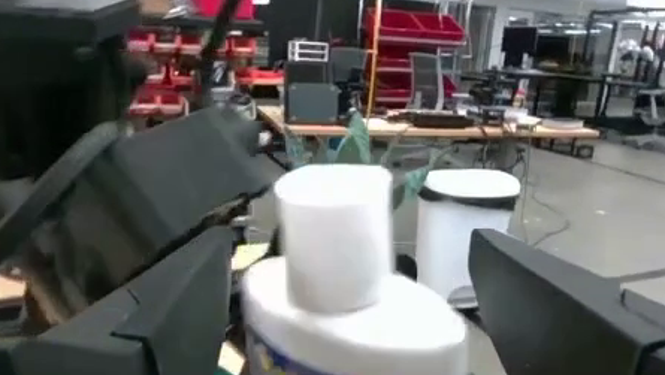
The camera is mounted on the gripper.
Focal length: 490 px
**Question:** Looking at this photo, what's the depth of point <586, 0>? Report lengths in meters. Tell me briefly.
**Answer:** Along the camera's viewing axis, point <586, 0> is 5.76 meters out.

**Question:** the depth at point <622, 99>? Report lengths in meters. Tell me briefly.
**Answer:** The z-distance from the camera to point <622, 99> is 6.04 meters.

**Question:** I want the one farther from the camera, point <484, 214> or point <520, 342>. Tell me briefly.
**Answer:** Comparing point <520, 342> and point <484, 214>, the more distant object is point <484, 214>.

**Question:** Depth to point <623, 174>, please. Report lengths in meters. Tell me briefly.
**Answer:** Point <623, 174> lies at roughly 4.88 meters from the camera.

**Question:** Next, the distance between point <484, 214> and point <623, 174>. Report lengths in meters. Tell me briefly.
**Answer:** Point <484, 214> and point <623, 174> sit about 3.58 meters from each other.

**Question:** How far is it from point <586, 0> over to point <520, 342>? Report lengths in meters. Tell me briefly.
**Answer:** A straight line from point <586, 0> to point <520, 342> would be 6.79 meters long.

